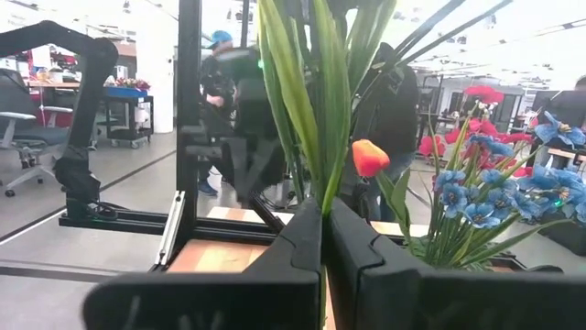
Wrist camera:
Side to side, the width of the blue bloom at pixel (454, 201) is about 2.7 centimeters.
